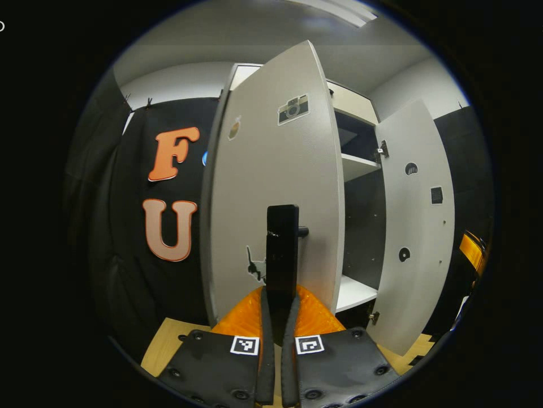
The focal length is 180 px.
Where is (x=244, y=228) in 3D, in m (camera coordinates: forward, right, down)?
(0.241, -0.037, 0.038)

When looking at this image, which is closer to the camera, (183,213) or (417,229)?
(417,229)

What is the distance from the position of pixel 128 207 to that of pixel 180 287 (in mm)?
594

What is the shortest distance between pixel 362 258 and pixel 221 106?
66.0 cm

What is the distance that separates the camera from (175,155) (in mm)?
854

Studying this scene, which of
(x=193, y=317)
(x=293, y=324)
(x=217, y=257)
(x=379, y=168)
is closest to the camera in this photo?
(x=293, y=324)

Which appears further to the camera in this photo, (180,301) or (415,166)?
(180,301)

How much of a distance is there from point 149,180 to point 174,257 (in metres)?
0.495

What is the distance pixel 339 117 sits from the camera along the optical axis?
18.28 inches

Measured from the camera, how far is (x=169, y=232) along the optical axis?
2.641 ft

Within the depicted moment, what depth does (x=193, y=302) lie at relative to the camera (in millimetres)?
775

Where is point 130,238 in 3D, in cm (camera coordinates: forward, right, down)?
(79.2, -82.4, 22.0)

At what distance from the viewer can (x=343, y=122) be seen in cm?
49.1

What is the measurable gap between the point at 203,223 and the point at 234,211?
10.3 cm

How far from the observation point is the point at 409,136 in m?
0.360

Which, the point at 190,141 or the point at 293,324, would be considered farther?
the point at 190,141

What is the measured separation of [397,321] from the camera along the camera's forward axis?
30.9 centimetres

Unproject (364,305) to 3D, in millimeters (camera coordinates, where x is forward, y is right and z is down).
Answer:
(460, 316, 389)

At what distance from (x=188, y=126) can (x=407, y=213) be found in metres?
1.119

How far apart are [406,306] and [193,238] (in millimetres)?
913

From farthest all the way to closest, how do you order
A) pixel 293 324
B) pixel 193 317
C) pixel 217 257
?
pixel 193 317, pixel 217 257, pixel 293 324

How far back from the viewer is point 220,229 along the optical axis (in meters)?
0.295

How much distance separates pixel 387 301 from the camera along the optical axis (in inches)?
14.68
